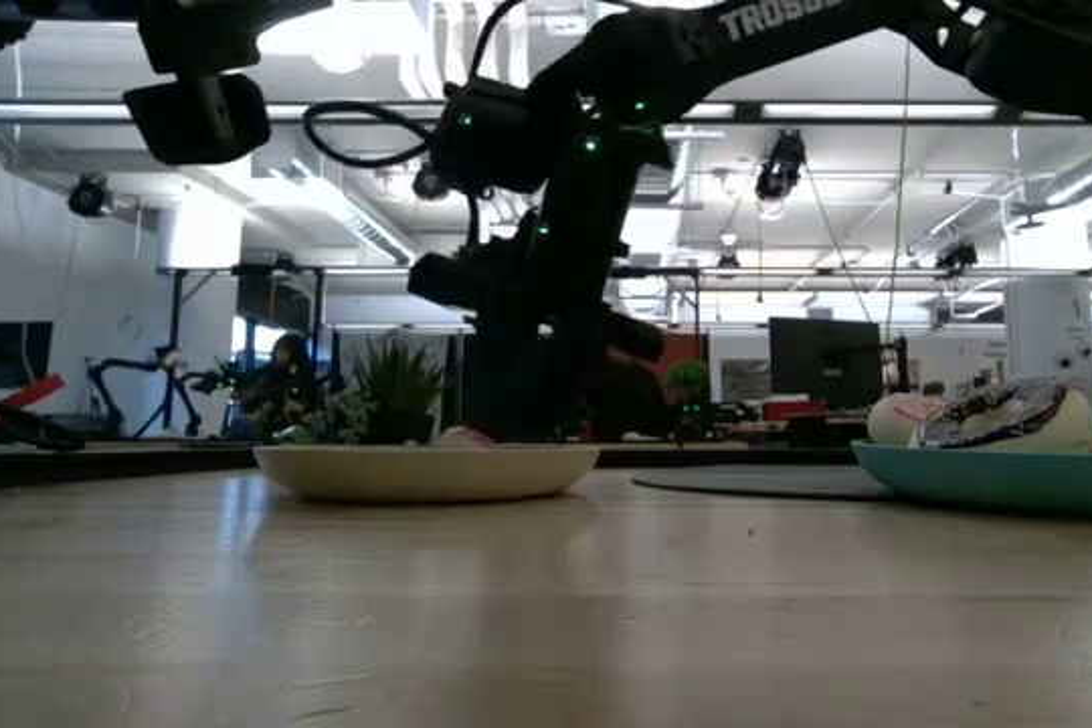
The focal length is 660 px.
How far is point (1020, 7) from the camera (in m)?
0.380
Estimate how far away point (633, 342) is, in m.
0.465
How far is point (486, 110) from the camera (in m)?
0.425
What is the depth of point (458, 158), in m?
0.435
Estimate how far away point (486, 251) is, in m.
0.443
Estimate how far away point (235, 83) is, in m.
0.379
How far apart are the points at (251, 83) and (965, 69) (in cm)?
45.3
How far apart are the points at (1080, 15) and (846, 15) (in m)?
0.129
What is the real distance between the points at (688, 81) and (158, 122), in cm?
30.0
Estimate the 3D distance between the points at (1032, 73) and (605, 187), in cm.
27.2
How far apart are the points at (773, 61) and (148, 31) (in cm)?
35.6
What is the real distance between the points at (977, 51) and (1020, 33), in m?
0.043
